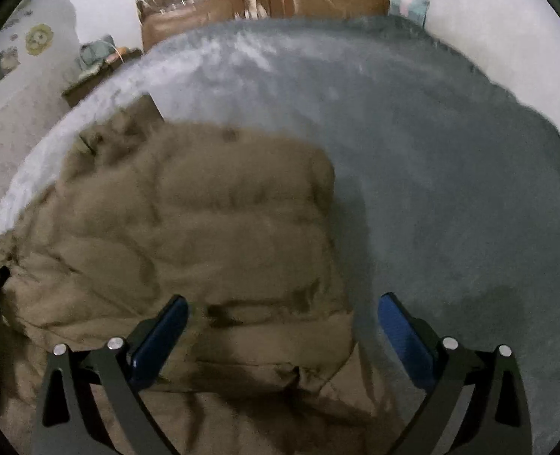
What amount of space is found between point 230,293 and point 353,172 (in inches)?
6.42

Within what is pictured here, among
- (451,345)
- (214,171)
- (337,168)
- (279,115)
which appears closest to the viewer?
(451,345)

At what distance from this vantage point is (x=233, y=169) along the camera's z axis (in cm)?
15.1

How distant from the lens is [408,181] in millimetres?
199

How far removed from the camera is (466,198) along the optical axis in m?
0.179

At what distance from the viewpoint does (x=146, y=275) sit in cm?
12.9

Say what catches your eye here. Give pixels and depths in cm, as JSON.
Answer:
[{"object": "blanket", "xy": [450, 190], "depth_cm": 18.7}]

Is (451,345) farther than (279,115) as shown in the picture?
No

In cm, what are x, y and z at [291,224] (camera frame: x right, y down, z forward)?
(0.7, -0.2, 13.8)

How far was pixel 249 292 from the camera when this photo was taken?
11.6 centimetres

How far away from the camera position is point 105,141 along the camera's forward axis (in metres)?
0.221

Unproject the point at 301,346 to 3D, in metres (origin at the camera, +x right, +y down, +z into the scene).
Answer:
(0.010, 0.058, 0.101)

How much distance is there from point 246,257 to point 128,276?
3.22 inches

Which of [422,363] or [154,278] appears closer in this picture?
[422,363]

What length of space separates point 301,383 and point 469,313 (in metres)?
0.133

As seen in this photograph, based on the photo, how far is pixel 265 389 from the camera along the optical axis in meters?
0.092

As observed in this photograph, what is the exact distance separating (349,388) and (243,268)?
0.283ft

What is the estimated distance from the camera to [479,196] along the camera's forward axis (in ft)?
0.584
